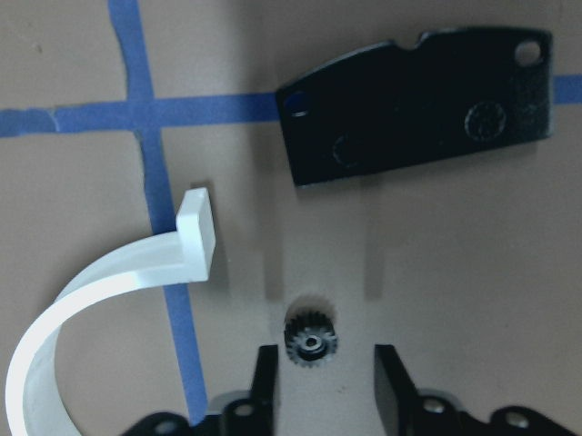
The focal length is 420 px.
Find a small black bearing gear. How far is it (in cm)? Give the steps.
Location: (310, 333)
Edges: (311, 312), (311, 366)
Span in pixels = 366 - 312 = 54 px
Physical span ≈ 2.3 cm
Depth = focal length × physical span / span in pixels = 420 × 2.3 / 54 = 17.9 cm
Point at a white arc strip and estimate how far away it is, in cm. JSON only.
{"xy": [173, 258], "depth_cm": 14.9}
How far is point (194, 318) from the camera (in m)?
0.182
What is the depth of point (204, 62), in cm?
14.3
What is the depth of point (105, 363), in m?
0.191
